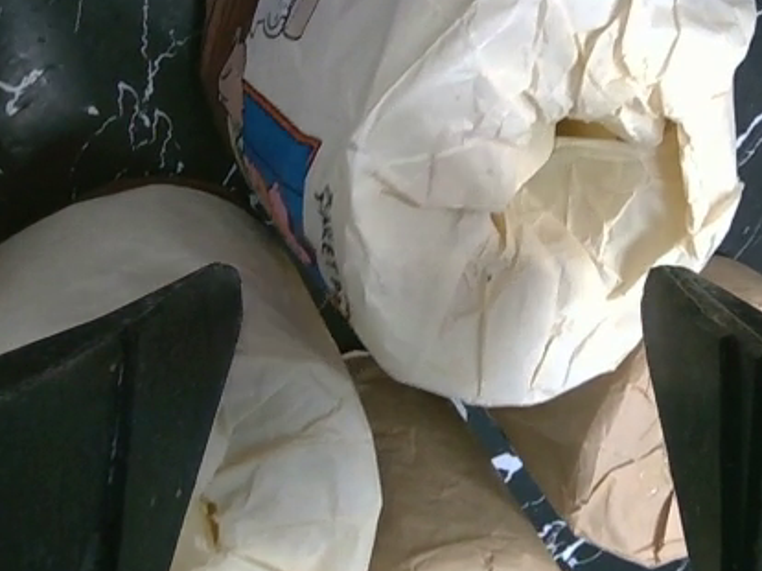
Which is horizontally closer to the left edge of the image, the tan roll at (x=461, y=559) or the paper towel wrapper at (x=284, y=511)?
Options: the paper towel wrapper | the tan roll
the paper towel wrapper
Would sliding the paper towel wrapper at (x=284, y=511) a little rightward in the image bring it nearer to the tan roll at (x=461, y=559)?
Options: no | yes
yes
